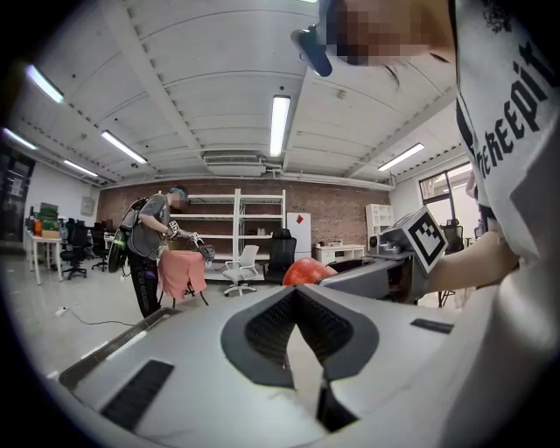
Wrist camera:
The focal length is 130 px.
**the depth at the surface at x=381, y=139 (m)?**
2.04

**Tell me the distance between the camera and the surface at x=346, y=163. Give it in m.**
3.05

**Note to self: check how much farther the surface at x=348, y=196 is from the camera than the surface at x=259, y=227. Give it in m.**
0.59

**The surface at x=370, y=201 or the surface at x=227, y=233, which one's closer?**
surface at x=227, y=233

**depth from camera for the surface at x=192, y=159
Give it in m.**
2.58

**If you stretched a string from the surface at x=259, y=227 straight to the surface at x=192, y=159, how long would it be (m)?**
2.34

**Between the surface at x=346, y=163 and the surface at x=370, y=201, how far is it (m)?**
1.49

